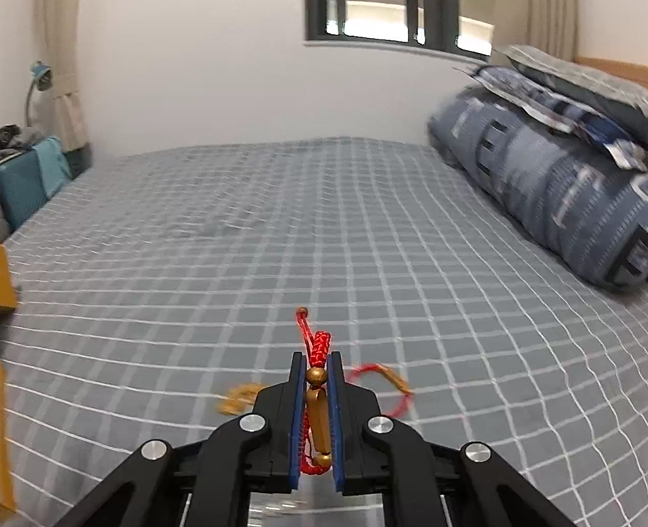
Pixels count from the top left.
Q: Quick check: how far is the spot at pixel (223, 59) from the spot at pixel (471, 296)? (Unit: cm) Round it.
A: 112
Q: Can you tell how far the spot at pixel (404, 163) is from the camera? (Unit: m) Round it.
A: 0.96
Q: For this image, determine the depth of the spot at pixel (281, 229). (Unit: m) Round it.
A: 0.63
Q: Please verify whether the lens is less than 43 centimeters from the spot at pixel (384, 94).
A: no
